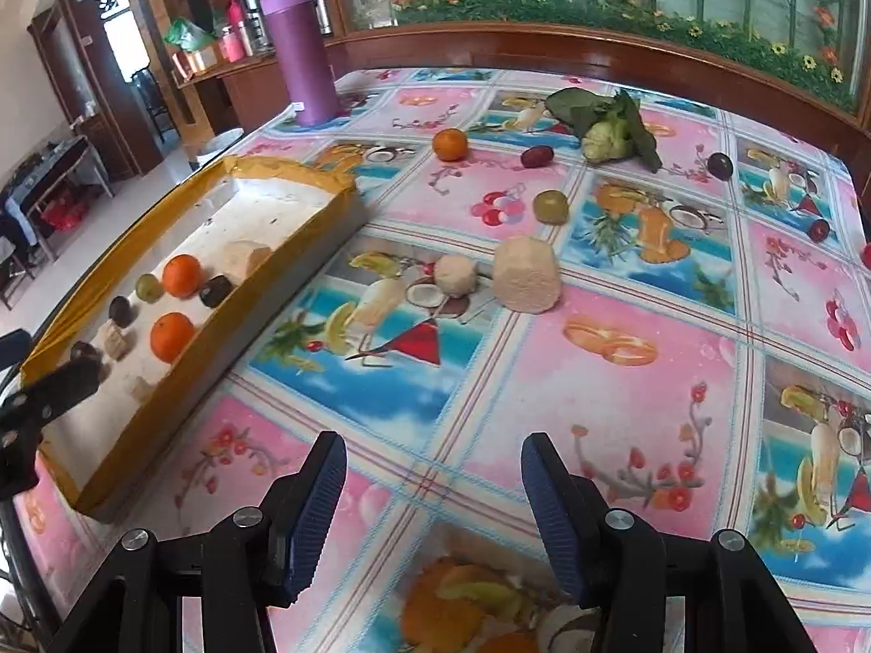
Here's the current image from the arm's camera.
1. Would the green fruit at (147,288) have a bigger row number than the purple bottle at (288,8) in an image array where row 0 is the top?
Yes.
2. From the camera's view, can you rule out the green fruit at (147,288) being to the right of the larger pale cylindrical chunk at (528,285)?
Yes.
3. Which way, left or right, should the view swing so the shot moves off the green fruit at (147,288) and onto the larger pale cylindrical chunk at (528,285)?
Right.
